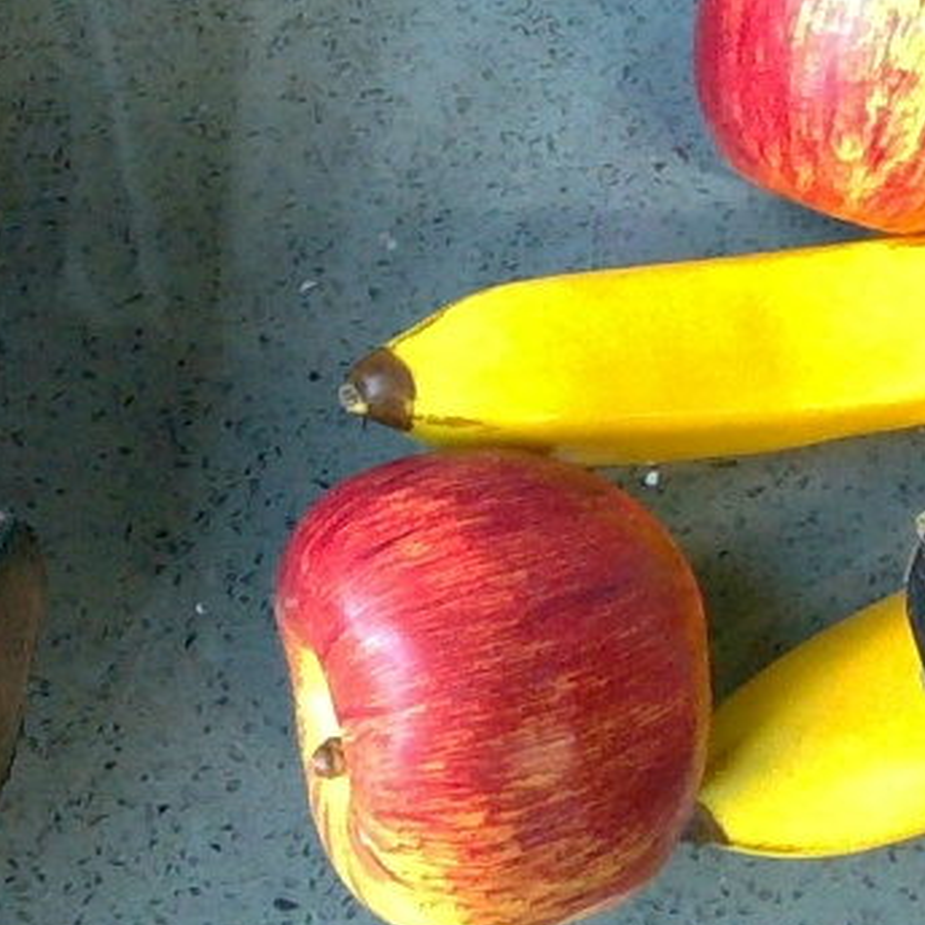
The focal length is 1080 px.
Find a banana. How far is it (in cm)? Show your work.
Location: (697, 358)
Edge pixels: (781, 252), (816, 442)
Span in pixels = √((816 - 781)² + (442 - 252)²) = 193 px
Real span ≈ 3.8 cm
Depth = focal length · real span / span in pixels = 1080 · 3.8 / 193 = 21.3 cm
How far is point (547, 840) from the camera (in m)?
0.142
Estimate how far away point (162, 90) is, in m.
0.238
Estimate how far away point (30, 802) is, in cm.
19.9
